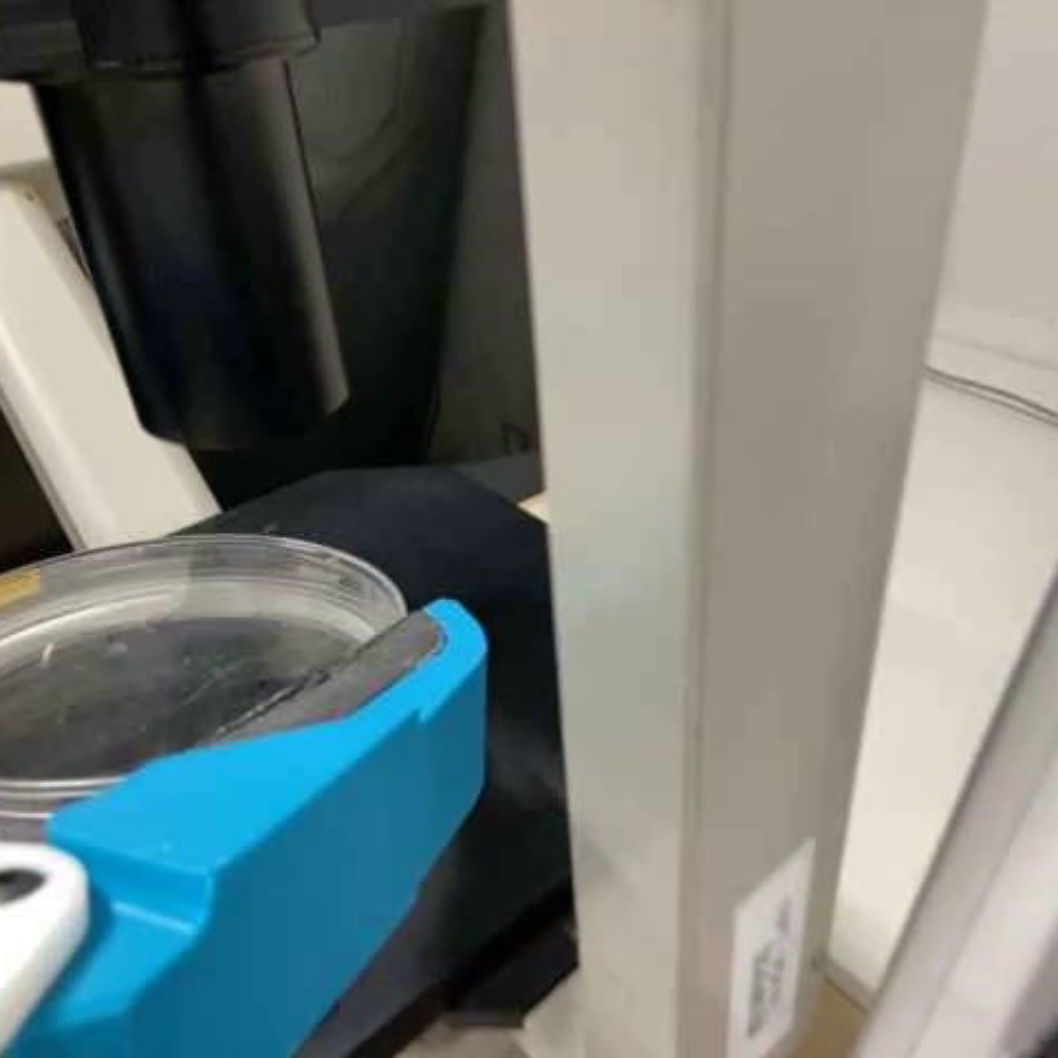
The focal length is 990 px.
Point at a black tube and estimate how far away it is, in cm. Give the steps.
Location: (184, 175)
Edge pixels: (160, 77), (232, 447)
Size in the image = sqrt((232 - 160)^2 + (447 - 77)^2) = 377 px
True size: about 6.2 cm
Distance from the camera = focal length * true size / size in the image = 990 * 6.2 / 377 = 16.3 cm
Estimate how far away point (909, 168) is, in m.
0.097
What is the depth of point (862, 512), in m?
0.121
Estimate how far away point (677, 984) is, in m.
0.133
